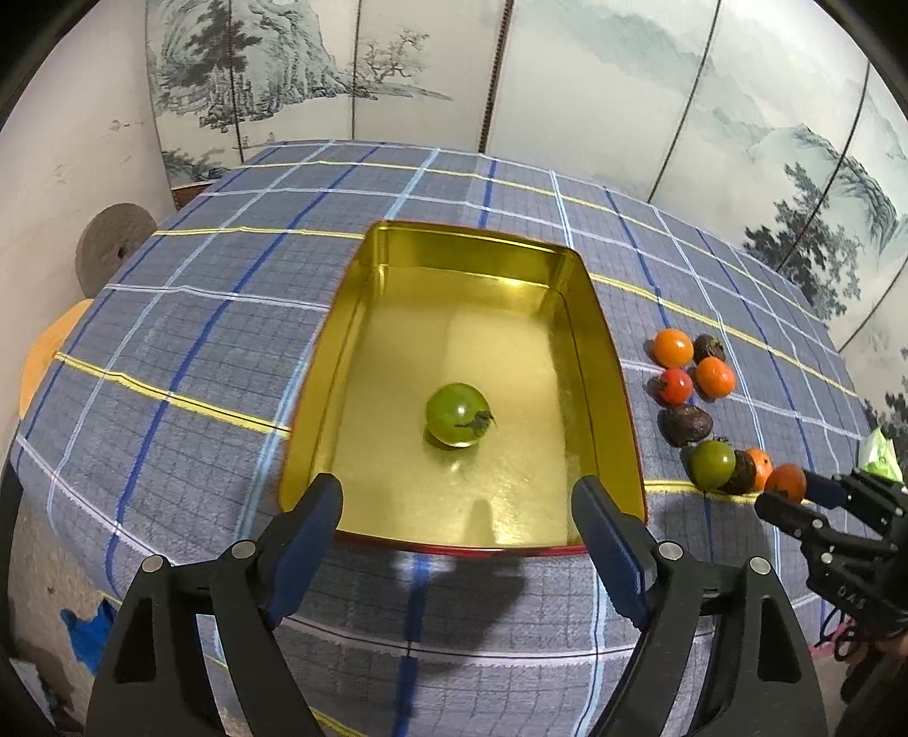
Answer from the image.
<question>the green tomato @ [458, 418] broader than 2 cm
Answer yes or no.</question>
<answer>Yes.</answer>
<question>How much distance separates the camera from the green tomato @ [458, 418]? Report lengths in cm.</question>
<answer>~18.4 cm.</answer>
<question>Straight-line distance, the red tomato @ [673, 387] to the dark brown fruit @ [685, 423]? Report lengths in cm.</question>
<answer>~3.3 cm.</answer>
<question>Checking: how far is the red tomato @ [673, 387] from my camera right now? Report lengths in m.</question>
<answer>~0.232 m.</answer>
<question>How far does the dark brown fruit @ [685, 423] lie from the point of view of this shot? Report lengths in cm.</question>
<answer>~21.2 cm.</answer>
